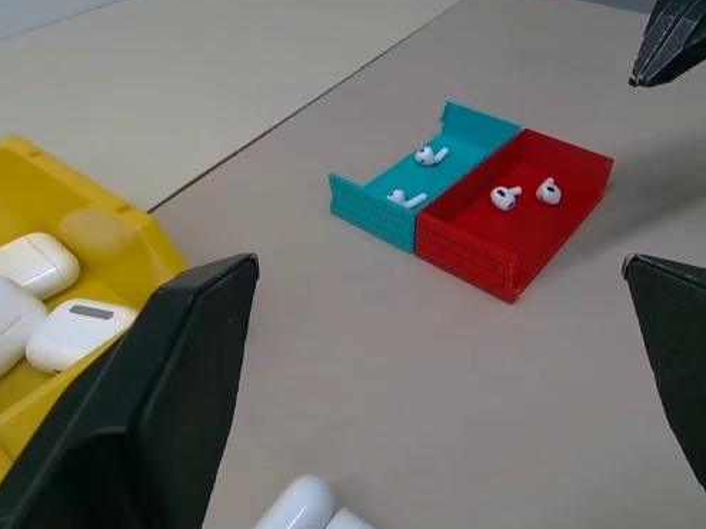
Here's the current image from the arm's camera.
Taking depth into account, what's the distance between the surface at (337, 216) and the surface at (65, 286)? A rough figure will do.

17 centimeters

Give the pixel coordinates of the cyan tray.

(360, 193)

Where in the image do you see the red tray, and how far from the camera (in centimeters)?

(580, 173), 41 centimeters

